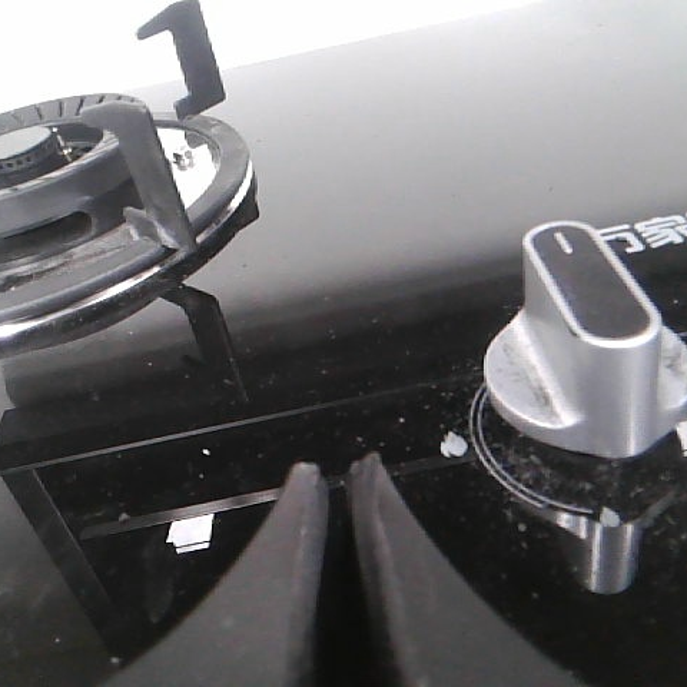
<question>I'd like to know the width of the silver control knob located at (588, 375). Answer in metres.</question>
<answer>I'd put it at 0.038 metres.</answer>
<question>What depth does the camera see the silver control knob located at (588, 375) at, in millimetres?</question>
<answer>Around 131 millimetres.</answer>
